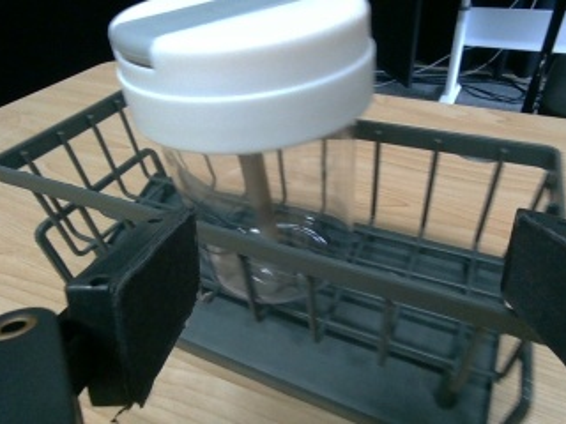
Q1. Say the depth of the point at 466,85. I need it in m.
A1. Somewhere near 1.840 metres.

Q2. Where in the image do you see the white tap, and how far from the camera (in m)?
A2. The camera can't see the white tap from here.

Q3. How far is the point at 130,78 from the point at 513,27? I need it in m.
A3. Roughly 1.933 metres.

